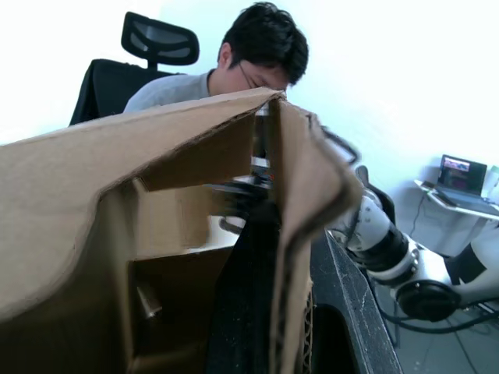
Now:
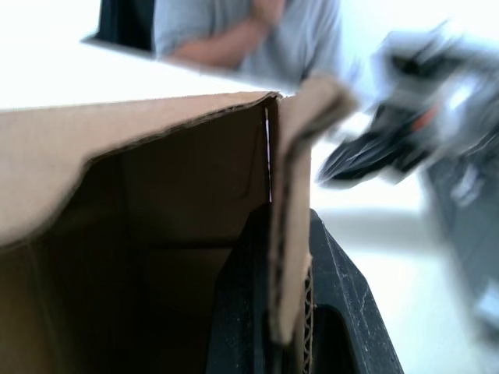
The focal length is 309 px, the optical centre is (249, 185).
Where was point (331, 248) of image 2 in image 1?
on the gripper
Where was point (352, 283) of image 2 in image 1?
on the gripper
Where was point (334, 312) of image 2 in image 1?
on the gripper
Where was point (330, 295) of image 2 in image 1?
on the gripper
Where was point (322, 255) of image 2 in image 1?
on the gripper
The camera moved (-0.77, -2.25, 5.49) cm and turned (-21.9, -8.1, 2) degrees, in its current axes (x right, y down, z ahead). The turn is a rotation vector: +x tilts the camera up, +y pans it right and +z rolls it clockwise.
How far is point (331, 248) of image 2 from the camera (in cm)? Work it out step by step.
Same point in image 1: it moves with the camera, so can't triangulate
Depth ≈ 7.1 cm
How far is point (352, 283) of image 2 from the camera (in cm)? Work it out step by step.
Same point in image 1: it moves with the camera, so can't triangulate
Depth ≈ 6.4 cm
